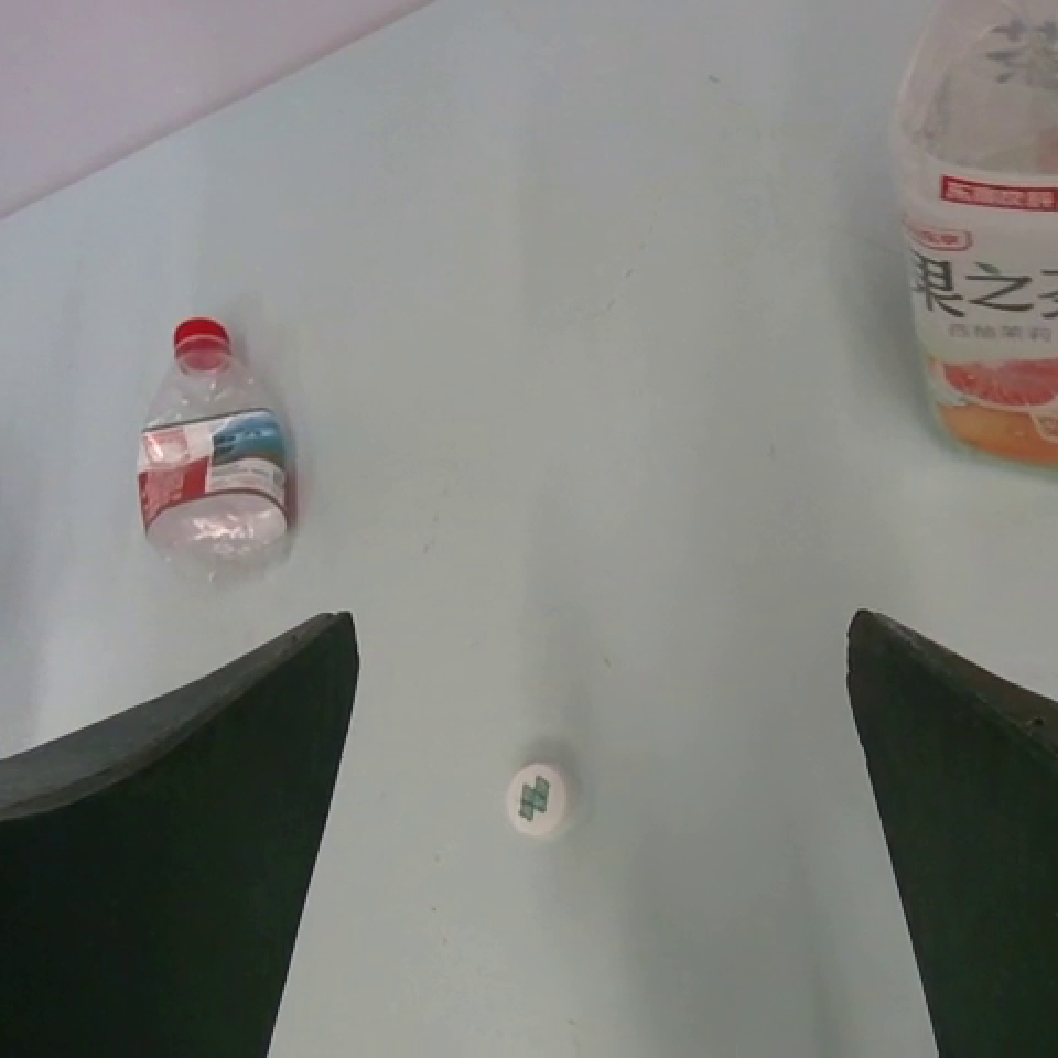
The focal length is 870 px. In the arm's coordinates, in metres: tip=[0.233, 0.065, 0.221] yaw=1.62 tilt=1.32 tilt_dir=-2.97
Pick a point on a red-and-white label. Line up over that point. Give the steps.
Red-and-white label: pixel (964, 192)
Where the gripper would land: (833, 779)
Offset right in the image ≈ 0.073 m
Offset up in the image ≈ 0.107 m
Image right, in the arm's axes = (cos(yaw), sin(yaw)) = (cos(1.62), sin(1.62)) = (-0.049, 0.999)
Image up, in the arm's axes = (-sin(yaw), cos(yaw)) = (-0.999, -0.049)
Move = offset right * image right + offset up * image up = 0.073 * (-0.049, 0.999) + 0.107 * (-0.999, -0.049) = (-0.110, 0.068) m
Target = tip + move = (0.233, 0.065) + (-0.110, 0.068) = (0.123, 0.133) m
Length of the move = sqrt((-0.110)^2 + 0.068^2) = 0.129 m
Lined up before moving (within 0.02 m)? 0.129 >= 0.02, so no
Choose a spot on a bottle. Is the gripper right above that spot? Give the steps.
Bottle: pixel (214, 508)
Where the gripper would land: (833, 779)
Offset right in the image ≈ -0.294 m
Offset up in the image ≈ 0.147 m
Image right, in the arm's axes = (cos(yaw), sin(yaw)) = (cos(1.62), sin(1.62)) = (-0.049, 0.999)
Image up, in the arm's axes = (-sin(yaw), cos(yaw)) = (-0.999, -0.049)
Move = offset right * image right + offset up * image up = -0.294 * (-0.049, 0.999) + 0.147 * (-0.999, -0.049) = (-0.132, -0.301) m
Target = tip + move = (0.233, 0.065) + (-0.132, -0.301) = (0.101, -0.236) m
Length of the move = sqrt((-0.132)^2 + (-0.301)^2) = 0.329 m
Lined up (within 0.02 m)? 0.329 >= 0.02, so no
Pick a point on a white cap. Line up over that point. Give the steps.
White cap: pixel (538, 792)
Where the gripper would land: (833, 779)
Offset right in the image ≈ -0.123 m
Offset up in the image ≈ 0.001 m
Image right, in the arm's axes = (cos(yaw), sin(yaw)) = (cos(1.62), sin(1.62)) = (-0.049, 0.999)
Image up, in the arm's axes = (-sin(yaw), cos(yaw)) = (-0.999, -0.049)
Move = offset right * image right + offset up * image up = -0.123 * (-0.049, 0.999) + 0.001 * (-0.999, -0.049) = (0.005, -0.123) m
Target = tip + move = (0.233, 0.065) + (0.005, -0.123) = (0.238, -0.058) m
Length of the move = sqrt(0.005^2 + (-0.123)^2) = 0.123 m
Lined up before moving (within 0.02 m)? 0.123 >= 0.02, so no
